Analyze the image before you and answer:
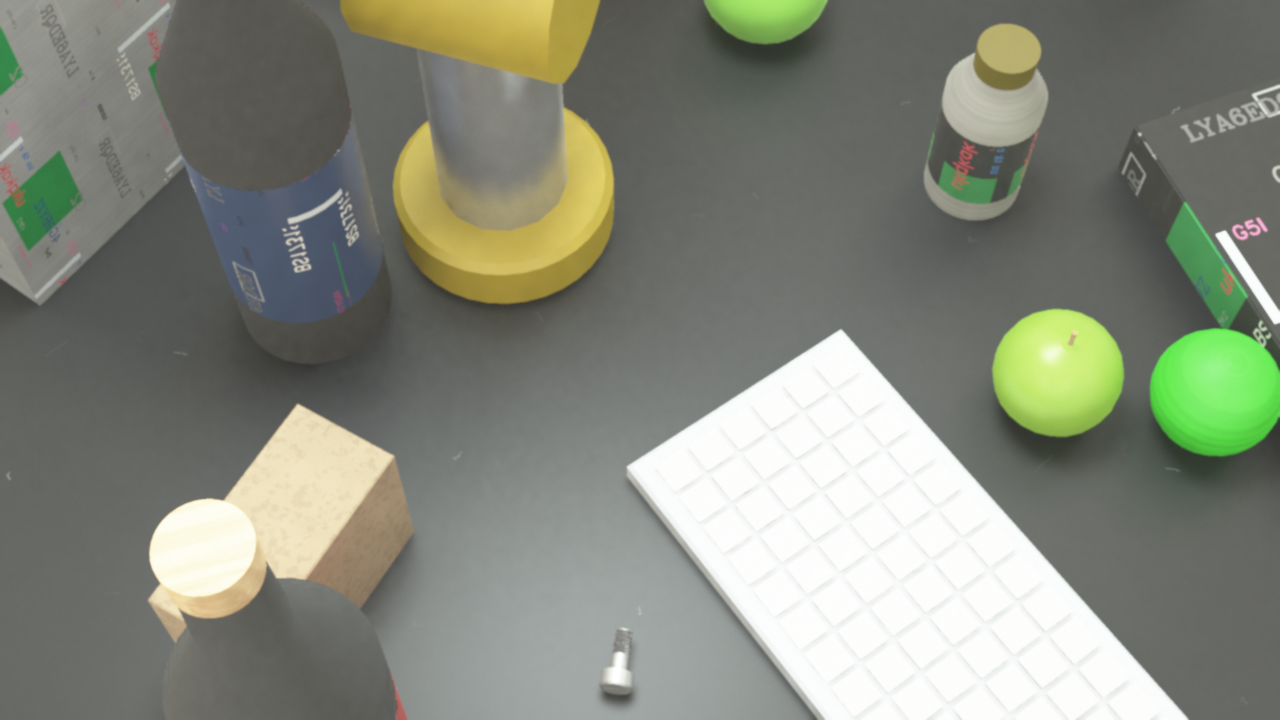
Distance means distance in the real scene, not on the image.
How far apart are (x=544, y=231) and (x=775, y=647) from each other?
236 mm

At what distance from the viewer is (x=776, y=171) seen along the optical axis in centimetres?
94.0

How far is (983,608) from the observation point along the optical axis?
2.629 feet

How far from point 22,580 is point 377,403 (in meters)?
0.184

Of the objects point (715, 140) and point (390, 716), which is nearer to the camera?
point (390, 716)

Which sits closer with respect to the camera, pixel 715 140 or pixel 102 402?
pixel 102 402

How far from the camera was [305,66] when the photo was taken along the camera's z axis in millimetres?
718

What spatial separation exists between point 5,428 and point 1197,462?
57.8cm

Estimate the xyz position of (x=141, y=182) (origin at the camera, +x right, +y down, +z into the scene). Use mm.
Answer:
(-257, -91, 914)

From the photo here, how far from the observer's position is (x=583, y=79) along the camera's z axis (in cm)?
96.9

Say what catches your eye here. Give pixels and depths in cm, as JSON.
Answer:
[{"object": "bottle", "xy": [987, 125], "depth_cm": 85.8}]

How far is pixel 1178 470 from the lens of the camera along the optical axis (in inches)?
33.64

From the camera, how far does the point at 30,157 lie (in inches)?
32.63

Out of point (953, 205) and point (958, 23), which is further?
point (958, 23)

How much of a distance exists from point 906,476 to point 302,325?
0.296m

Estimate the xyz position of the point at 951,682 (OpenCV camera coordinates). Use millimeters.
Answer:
(138, 143, 784)

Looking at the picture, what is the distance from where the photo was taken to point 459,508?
2.767 ft

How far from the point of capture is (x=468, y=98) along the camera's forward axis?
2.585 feet
